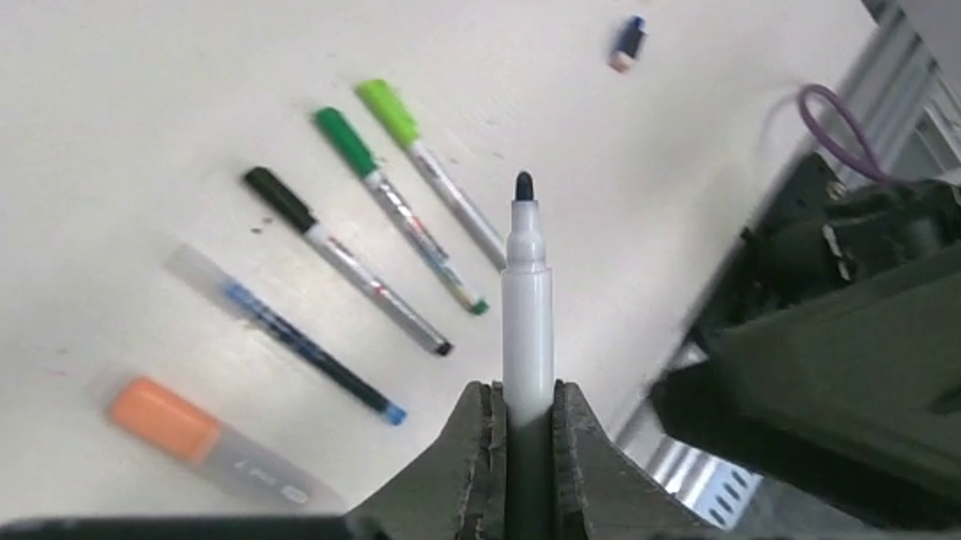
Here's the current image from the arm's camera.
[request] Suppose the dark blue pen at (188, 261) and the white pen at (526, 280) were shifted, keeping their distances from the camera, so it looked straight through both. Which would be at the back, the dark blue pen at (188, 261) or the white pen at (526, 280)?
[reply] the dark blue pen
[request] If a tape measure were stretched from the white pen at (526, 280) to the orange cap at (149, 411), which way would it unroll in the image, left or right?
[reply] left
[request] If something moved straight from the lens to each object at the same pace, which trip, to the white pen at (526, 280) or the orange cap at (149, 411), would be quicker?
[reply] the white pen
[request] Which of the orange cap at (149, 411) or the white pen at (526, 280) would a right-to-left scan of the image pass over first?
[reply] the white pen
